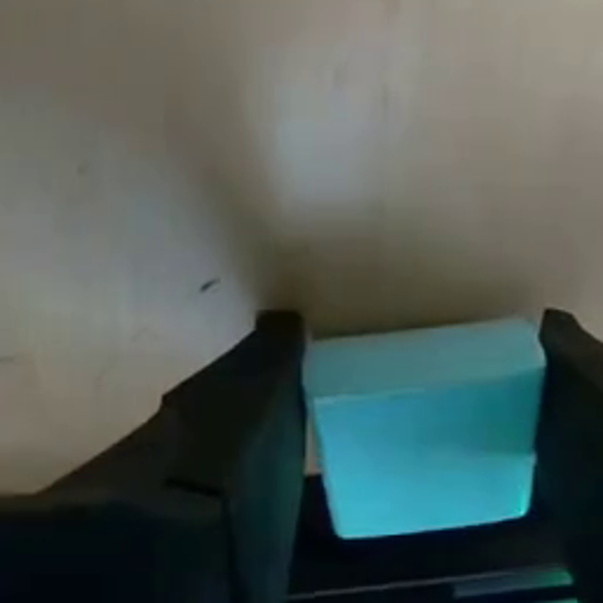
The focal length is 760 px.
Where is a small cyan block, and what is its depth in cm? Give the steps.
Location: (423, 423)
Edges: (316, 442), (538, 416)
Apparent size = sqrt((538 - 316)^2 + (442 - 416)^2) = 224 px
Actual size ≈ 2.8 cm
Distance = focal length * actual size / apparent size = 760 * 2.8 / 224 = 9.5 cm
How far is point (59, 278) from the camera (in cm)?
9.0
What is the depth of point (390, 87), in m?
0.080
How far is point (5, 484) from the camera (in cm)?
11.4
